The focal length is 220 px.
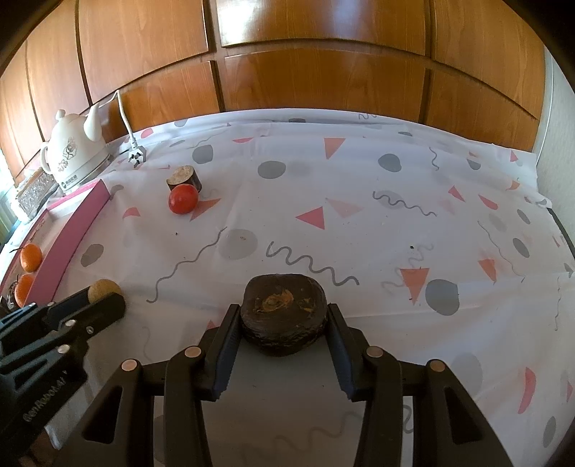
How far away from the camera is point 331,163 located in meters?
0.234

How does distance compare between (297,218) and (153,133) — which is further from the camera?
(153,133)

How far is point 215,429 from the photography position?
7.9cm

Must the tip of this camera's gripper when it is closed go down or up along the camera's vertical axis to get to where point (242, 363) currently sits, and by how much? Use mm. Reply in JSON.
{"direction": "down", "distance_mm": 24}

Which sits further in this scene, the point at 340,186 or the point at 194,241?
the point at 340,186

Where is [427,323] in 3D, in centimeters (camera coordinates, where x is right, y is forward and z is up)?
(9.0, 11.0, -4.5)

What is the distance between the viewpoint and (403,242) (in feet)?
0.511

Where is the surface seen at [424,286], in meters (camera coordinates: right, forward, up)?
(0.098, 0.128, -0.025)

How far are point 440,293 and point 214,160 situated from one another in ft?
0.897

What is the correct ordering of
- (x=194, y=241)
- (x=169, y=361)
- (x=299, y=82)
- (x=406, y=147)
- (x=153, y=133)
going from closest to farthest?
(x=169, y=361) < (x=194, y=241) < (x=406, y=147) < (x=299, y=82) < (x=153, y=133)

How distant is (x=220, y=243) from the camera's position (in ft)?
0.545

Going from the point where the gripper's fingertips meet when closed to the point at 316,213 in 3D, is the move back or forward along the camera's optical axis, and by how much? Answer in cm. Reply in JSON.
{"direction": "forward", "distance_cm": 5.4}

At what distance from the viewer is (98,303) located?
10.0cm

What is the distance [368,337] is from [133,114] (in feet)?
1.919

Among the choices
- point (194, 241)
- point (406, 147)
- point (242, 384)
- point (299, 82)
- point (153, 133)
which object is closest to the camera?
point (242, 384)

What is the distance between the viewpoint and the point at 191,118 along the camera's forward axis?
0.339 meters

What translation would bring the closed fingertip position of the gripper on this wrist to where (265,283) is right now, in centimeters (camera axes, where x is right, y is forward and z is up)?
(-1.0, -1.4, 1.9)

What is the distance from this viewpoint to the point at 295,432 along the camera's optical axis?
0.079 meters

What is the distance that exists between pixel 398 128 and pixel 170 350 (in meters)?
0.428

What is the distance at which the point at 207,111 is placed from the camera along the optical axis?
35.6cm

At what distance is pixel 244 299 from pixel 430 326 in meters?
0.113

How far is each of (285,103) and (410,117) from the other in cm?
23.8

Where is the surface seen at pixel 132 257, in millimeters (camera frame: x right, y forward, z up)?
(-128, 158, -7)

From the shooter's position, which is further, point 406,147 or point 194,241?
point 406,147

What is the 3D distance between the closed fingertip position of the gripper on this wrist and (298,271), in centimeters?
2.9

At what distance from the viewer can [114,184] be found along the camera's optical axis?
0.804 feet

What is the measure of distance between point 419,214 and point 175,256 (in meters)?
0.216
